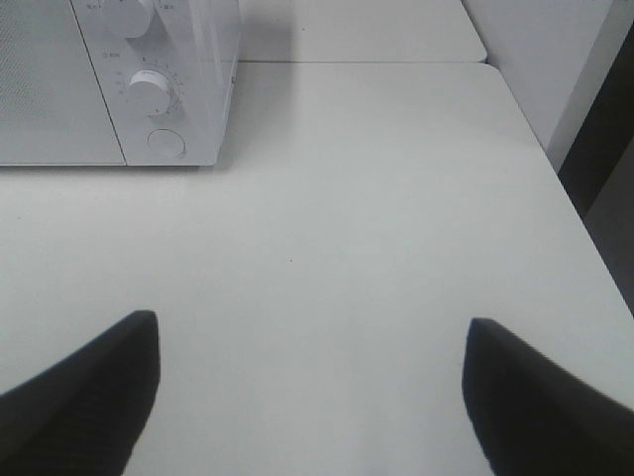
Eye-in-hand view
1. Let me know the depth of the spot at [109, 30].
About 0.408 metres from the camera.
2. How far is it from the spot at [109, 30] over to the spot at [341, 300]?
About 0.292 metres apart.
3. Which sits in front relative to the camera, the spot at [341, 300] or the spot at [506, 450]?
The spot at [506, 450] is the nearer one.
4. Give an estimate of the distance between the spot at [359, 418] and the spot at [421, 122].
roughly 0.365 metres
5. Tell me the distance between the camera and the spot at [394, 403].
It's roughly 0.353 metres from the lens.
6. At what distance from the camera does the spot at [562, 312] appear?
I'd estimate 0.407 metres.
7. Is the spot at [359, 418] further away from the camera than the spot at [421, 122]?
No.
